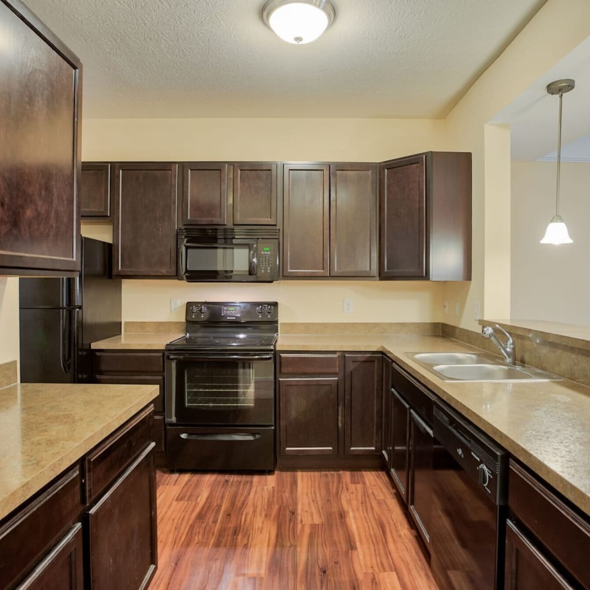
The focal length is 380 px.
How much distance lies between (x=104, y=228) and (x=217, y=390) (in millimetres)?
1630

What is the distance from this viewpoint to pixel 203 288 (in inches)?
123

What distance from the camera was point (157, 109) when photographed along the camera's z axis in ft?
9.68

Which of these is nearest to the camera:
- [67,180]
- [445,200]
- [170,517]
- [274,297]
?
[67,180]

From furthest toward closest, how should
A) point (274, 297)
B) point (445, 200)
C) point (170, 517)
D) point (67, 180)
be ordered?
point (274, 297), point (445, 200), point (170, 517), point (67, 180)

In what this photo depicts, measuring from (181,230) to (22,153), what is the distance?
1.70 meters

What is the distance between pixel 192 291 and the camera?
312cm

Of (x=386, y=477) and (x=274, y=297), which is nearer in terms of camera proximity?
(x=386, y=477)

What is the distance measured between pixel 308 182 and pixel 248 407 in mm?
1671

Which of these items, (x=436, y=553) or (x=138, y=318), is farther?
(x=138, y=318)

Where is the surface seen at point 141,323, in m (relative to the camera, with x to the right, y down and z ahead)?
(-1.26, 0.23, 3.13)

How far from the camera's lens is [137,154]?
10.2 ft

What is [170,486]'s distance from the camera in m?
2.45

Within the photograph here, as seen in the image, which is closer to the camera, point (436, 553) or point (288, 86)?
point (436, 553)

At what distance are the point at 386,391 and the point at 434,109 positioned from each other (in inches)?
84.5

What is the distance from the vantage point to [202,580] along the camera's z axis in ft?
5.52

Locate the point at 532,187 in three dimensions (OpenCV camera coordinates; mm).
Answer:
(2175, -986, 3490)

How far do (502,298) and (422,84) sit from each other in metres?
1.51

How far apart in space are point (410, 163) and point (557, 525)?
230 centimetres

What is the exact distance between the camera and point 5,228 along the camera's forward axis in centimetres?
102

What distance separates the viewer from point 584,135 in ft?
9.53

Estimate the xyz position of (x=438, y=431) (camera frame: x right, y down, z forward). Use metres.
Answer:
(0.60, 0.57, 1.58)

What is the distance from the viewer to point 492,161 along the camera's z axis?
2.39 meters
